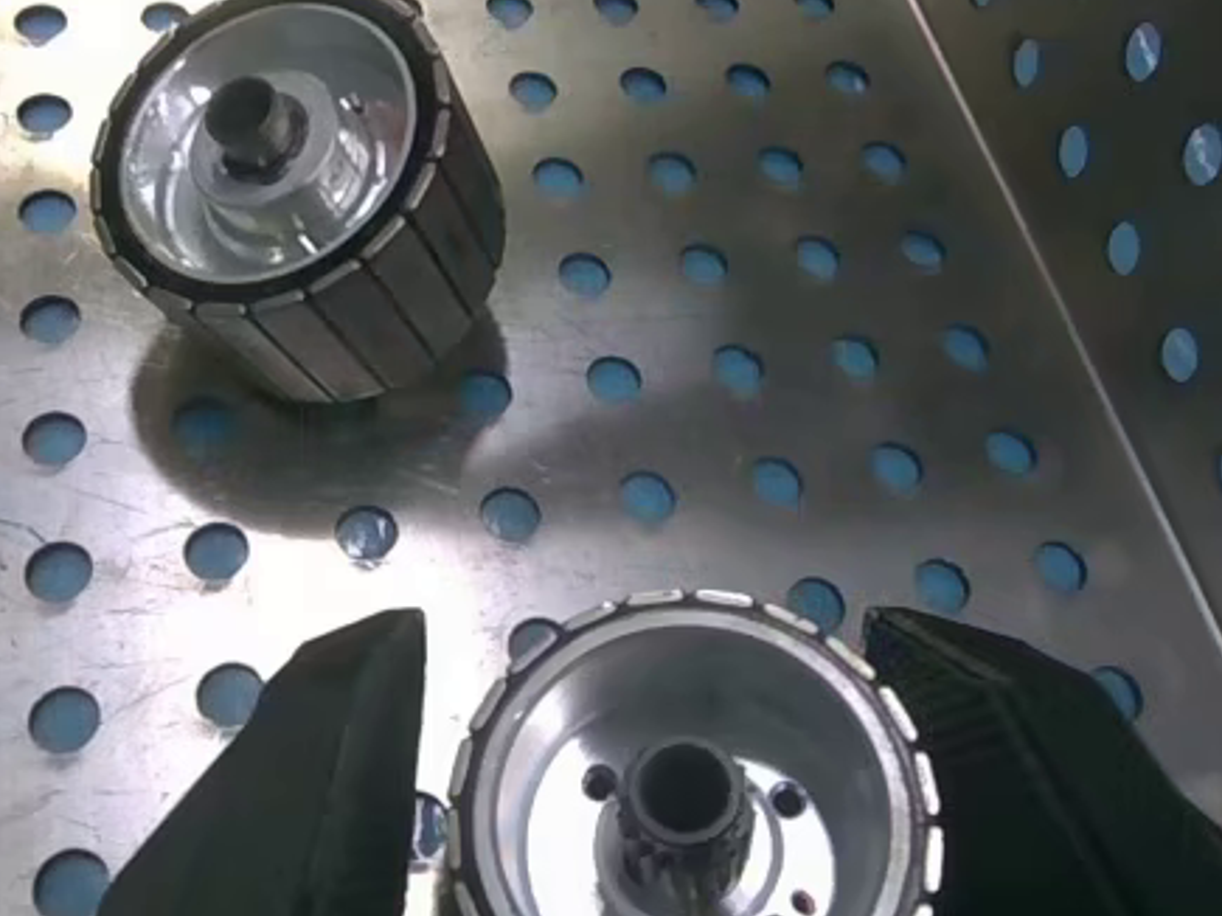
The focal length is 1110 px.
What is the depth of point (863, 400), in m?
0.139
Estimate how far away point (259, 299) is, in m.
0.111
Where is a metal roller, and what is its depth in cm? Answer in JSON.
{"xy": [293, 181], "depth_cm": 11.2}
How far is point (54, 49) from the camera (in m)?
0.155
